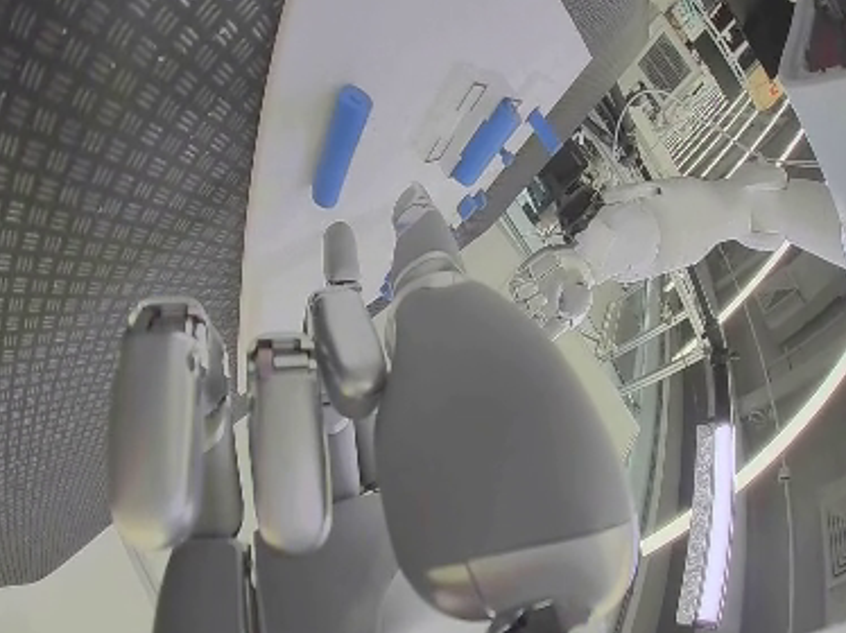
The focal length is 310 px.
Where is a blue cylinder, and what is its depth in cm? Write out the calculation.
Pixel: (340, 143)
Opposite edges: (321, 207), (358, 88)
Size in pixels = √((358 − 321)² + (207 − 88)²) = 125 px
Actual size ≈ 5.2 cm
Depth = focal length × actual size / size in pixels = 310 × 5.2 / 125 = 12.9 cm
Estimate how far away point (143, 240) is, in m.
0.095
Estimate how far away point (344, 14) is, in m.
0.086
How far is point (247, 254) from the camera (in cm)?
15.2
